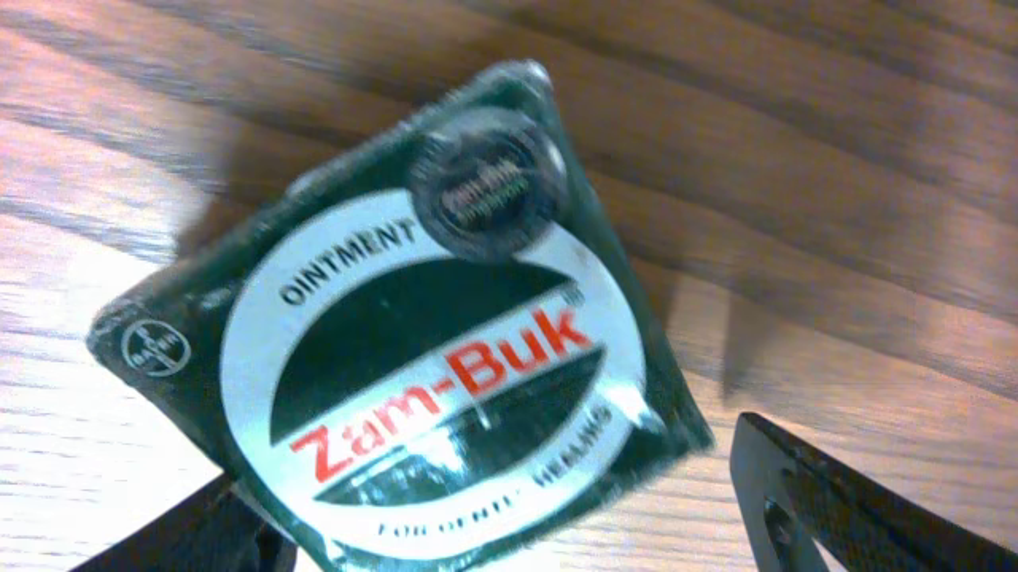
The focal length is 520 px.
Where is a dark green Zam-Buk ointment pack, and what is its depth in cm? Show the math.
Position in the image: (401, 351)
Endpoints: (222, 465), (619, 246)
Span in the image = sqrt((619 - 222)^2 + (465 - 246)^2) = 453 px
True span ≈ 6.0 cm
Depth = focal length * true span / span in the image = 520 * 6.0 / 453 = 6.9 cm
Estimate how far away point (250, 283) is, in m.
0.063
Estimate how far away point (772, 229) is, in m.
0.093
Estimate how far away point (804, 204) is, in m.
0.092
